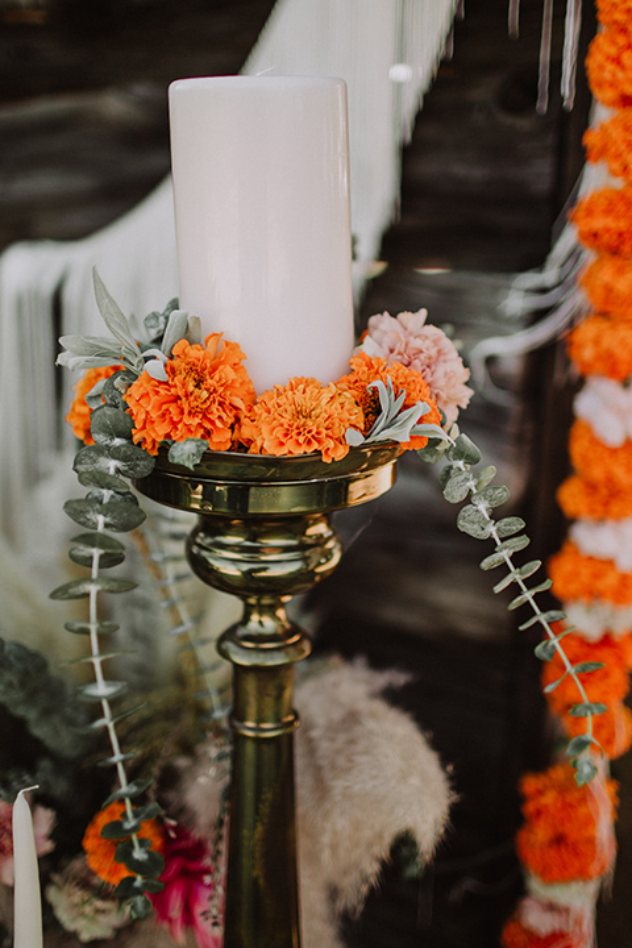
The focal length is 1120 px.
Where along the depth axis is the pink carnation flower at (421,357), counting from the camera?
48.7 centimeters
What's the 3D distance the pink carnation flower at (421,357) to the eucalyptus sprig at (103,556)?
16.4 centimeters
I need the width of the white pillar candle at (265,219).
7.1 centimeters
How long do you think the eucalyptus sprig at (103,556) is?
22.4 centimeters
